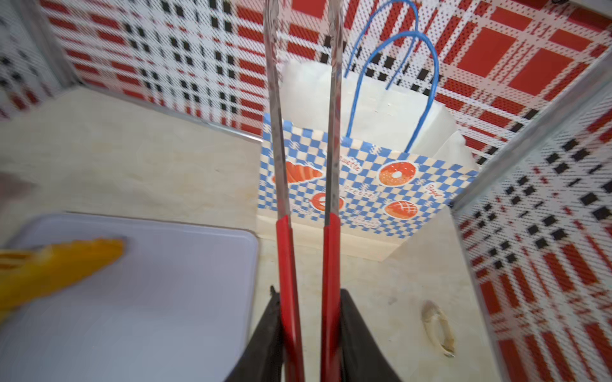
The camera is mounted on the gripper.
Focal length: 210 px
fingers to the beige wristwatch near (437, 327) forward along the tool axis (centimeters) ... 17.5
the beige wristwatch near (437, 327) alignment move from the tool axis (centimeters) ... right 23.5, then down 30.2
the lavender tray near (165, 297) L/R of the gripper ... left
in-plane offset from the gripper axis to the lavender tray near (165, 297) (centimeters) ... left 22.8, then down 21.4
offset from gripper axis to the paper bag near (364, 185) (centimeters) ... right 7.7, then down 4.3
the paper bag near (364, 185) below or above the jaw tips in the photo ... above
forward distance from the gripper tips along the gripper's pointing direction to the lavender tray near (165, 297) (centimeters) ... 17.1
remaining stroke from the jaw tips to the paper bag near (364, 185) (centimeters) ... 20.0
